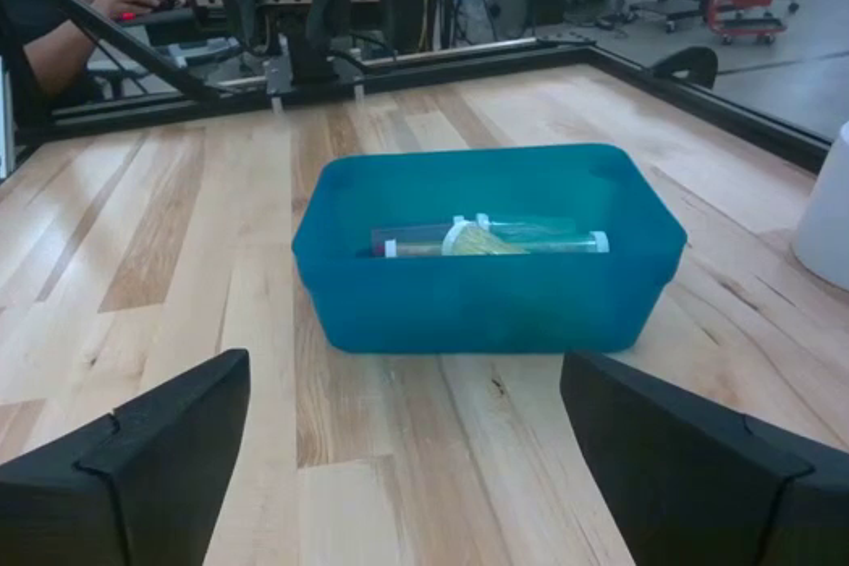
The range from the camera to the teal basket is 25.5 centimeters.
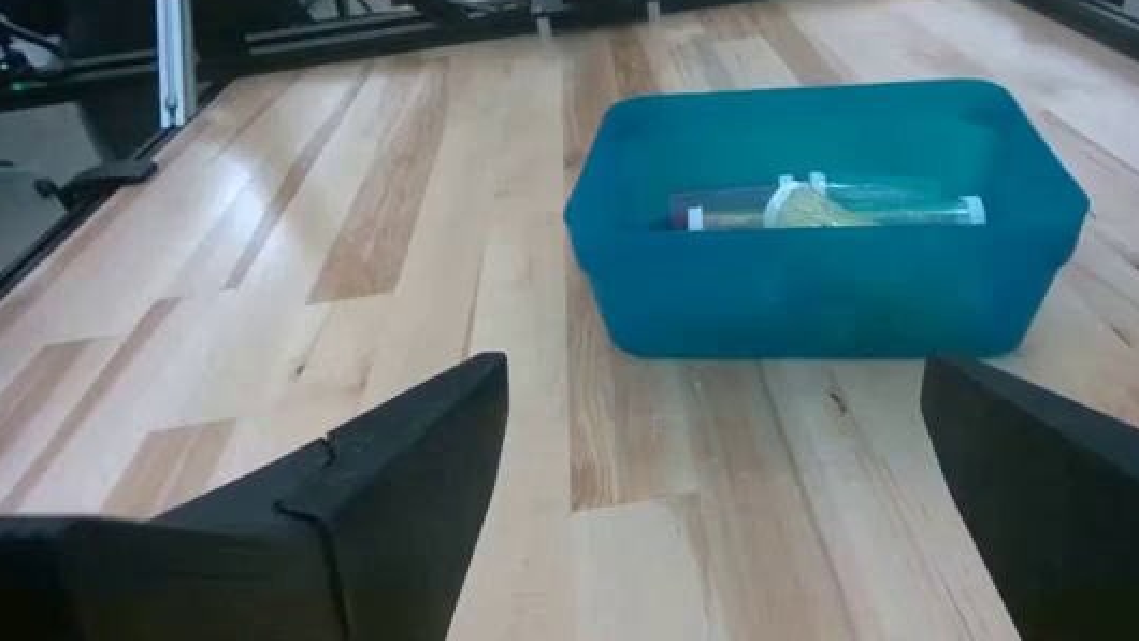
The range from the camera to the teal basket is 24.9 centimeters.
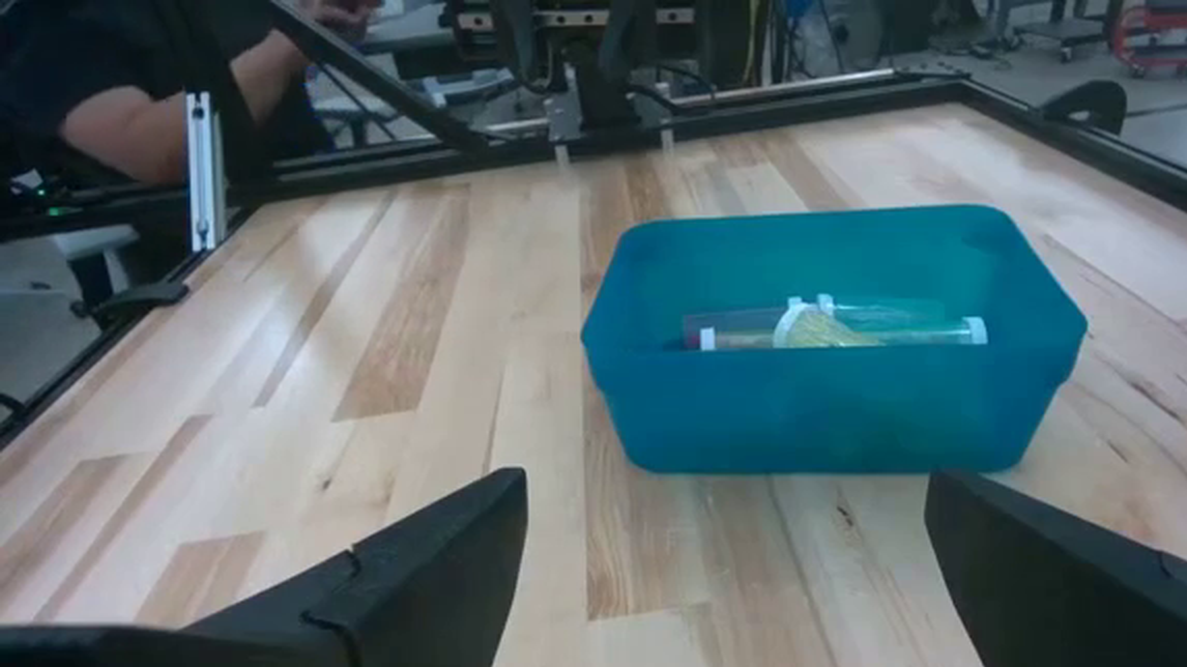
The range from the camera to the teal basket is 24.9 centimeters.
